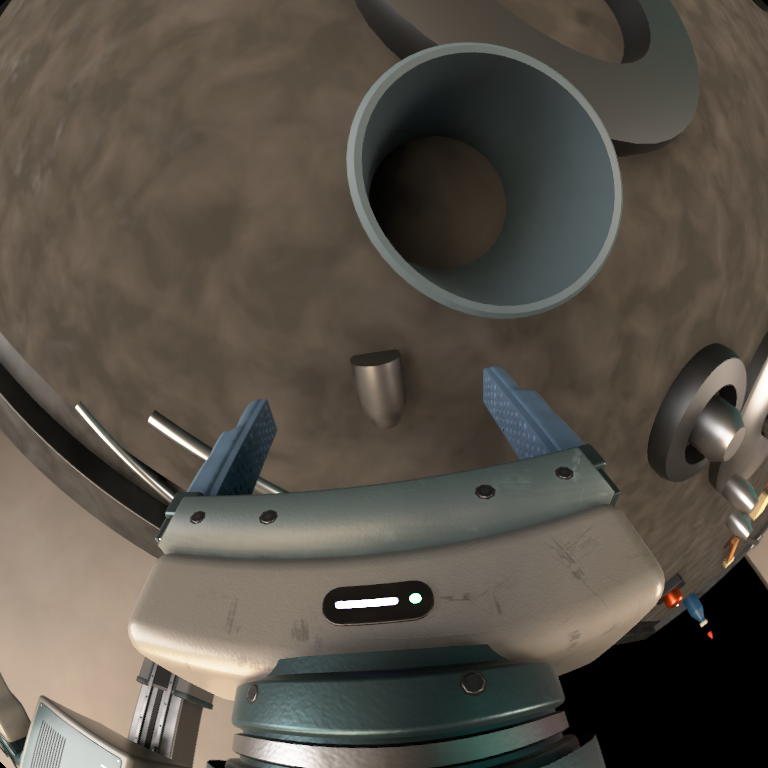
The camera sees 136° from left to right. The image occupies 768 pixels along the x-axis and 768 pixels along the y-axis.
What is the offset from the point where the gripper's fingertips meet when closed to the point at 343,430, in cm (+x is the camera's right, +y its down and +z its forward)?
(-2.4, 2.3, 5.3)

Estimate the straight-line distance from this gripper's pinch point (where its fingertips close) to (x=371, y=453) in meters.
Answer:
0.07

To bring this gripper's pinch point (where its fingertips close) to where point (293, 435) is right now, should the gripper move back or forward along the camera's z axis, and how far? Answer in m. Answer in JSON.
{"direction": "forward", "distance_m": 0.053}

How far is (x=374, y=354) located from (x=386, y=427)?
0.148ft

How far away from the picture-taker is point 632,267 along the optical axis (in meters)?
0.17

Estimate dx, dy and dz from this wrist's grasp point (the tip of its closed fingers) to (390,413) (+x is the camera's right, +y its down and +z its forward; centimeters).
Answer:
(0.8, 0.9, 2.5)

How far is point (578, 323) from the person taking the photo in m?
0.19

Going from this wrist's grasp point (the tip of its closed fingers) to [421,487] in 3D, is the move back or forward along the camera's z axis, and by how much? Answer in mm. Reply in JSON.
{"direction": "back", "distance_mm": 91}

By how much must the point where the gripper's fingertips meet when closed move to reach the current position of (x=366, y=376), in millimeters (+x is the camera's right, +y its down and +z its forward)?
(-6, -12, 14)

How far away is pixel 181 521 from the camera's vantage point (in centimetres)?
6.7

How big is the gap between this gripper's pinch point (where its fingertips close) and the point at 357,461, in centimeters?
8.2

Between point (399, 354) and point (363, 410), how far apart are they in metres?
0.04

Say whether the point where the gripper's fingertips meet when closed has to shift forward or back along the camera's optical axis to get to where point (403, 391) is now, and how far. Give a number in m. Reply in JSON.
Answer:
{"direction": "forward", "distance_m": 0.028}

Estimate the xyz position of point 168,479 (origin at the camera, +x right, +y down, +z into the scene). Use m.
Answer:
(-0.190, 0.084, 0.234)

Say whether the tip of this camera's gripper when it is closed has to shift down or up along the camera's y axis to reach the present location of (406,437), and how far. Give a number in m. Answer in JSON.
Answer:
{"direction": "down", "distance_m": 0.028}

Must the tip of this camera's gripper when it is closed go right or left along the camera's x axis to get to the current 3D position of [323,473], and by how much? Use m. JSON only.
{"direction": "left", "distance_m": 0.041}

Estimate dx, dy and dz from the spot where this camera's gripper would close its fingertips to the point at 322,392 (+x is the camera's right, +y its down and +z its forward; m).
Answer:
(-0.035, -0.003, 0.040)

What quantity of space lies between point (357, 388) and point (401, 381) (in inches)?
1.02

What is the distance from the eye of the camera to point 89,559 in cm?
91.8

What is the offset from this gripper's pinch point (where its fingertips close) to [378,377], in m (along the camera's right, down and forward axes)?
(0.001, -0.012, 0.013)
